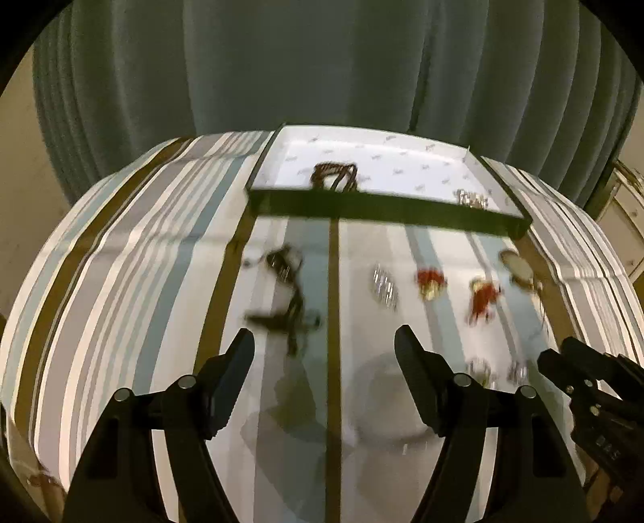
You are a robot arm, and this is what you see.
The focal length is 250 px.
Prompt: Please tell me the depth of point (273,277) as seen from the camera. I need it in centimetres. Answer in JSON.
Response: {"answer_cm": 19.6}

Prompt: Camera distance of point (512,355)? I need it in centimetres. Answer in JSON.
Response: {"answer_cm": 15.3}

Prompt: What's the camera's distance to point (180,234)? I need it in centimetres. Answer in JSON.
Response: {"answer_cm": 22.4}

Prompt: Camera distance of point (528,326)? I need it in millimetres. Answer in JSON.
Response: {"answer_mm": 170}

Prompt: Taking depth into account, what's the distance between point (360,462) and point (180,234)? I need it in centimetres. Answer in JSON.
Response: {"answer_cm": 25.3}

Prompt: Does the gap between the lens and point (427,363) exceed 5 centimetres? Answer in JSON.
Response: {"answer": true}

